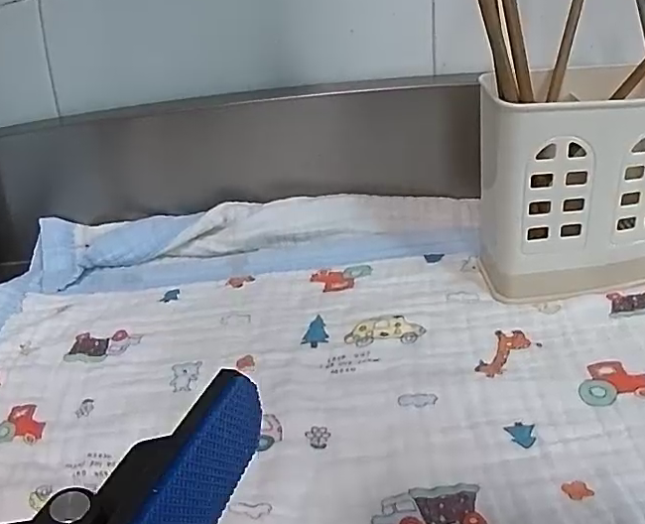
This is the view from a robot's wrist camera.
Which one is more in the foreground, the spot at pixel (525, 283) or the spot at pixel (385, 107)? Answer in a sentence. That's the spot at pixel (525, 283).
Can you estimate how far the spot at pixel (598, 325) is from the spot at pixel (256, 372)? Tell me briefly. ~219 millimetres
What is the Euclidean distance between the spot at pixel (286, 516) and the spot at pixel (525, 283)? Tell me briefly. Estimated: 219 millimetres.
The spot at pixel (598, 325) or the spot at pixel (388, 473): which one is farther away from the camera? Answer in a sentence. The spot at pixel (598, 325) is the farther one.
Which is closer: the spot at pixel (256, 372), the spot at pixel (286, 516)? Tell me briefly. Closer: the spot at pixel (286, 516)
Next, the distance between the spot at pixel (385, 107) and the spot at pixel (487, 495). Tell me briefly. Roughly 299 millimetres in a straight line.
